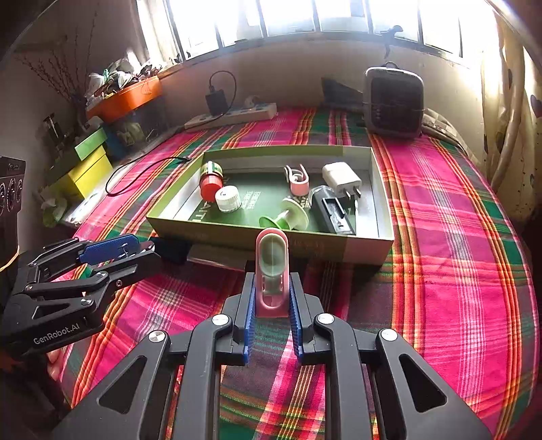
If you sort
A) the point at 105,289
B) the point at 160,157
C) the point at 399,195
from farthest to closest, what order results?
the point at 160,157, the point at 399,195, the point at 105,289

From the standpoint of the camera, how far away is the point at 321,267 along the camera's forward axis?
0.170 m

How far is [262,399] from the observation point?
0.106m

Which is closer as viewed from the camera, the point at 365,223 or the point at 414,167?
the point at 365,223

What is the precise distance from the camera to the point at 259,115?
450mm

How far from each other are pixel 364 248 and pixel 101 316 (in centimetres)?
18.0

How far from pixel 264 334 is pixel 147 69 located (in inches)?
29.86

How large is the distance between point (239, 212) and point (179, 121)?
596 millimetres

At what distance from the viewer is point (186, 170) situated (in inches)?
10.31

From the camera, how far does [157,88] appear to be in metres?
0.499

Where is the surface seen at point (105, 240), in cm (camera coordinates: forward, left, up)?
(13.8, 14.1, -1.2)

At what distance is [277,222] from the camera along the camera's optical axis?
0.174 metres

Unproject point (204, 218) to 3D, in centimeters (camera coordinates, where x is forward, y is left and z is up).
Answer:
(23.5, 7.6, 1.0)

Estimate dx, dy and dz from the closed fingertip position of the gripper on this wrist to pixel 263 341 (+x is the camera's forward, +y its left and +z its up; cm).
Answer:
(0.8, 0.6, -4.7)

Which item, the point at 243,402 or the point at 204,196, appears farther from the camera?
the point at 204,196

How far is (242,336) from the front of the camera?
0.072m

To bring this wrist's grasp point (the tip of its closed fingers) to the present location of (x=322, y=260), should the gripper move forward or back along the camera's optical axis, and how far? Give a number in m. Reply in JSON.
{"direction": "forward", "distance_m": 0.043}

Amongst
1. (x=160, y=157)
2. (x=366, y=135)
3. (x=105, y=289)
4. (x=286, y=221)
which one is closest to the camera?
(x=105, y=289)

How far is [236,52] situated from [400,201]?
1.837ft

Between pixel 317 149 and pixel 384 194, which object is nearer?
pixel 384 194

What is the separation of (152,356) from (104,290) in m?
0.064

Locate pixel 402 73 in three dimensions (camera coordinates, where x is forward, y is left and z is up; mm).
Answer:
(227, -227, 262)

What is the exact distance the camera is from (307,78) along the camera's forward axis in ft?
1.434

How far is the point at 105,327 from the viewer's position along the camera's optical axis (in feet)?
0.504

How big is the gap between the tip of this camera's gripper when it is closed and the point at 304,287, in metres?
0.044

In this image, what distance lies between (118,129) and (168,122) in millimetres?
193

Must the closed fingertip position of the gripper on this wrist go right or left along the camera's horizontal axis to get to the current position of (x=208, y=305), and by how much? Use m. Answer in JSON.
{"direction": "left", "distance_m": 0.053}
